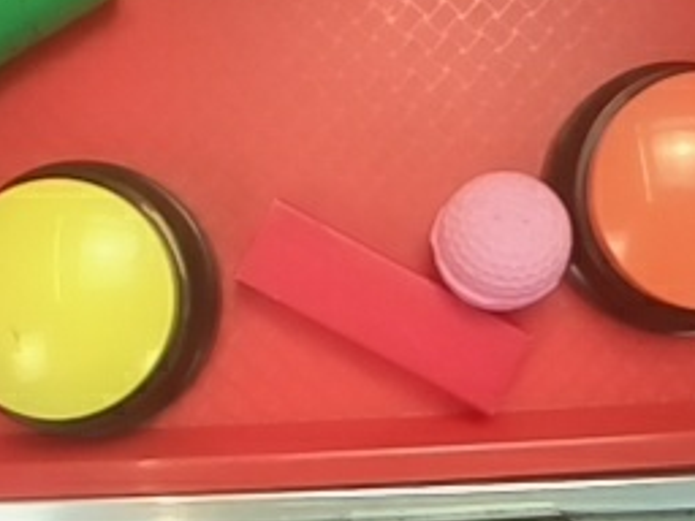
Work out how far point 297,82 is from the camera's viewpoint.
11.9in
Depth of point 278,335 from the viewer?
11.8in
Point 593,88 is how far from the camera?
11.9in
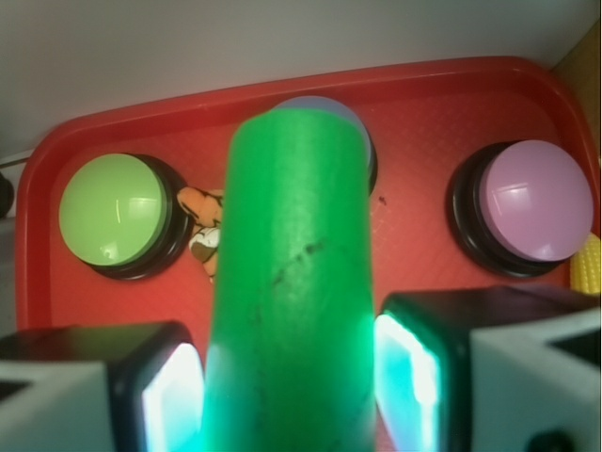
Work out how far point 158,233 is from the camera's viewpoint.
7.2in
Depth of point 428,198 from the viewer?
8.1in
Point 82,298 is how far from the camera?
8.4in
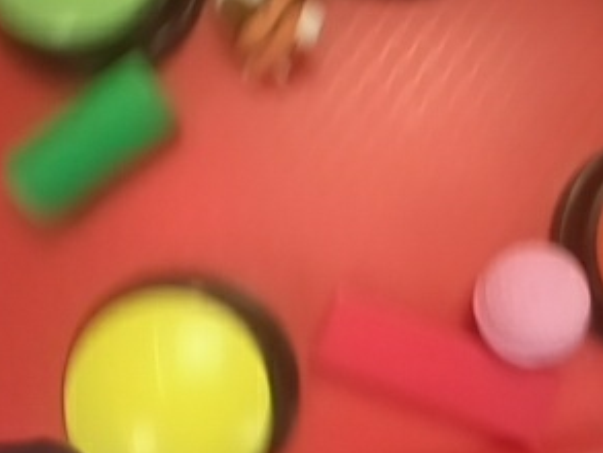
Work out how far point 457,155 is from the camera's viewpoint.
10.6in
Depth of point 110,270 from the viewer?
10.7in
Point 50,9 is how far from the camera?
9.8in
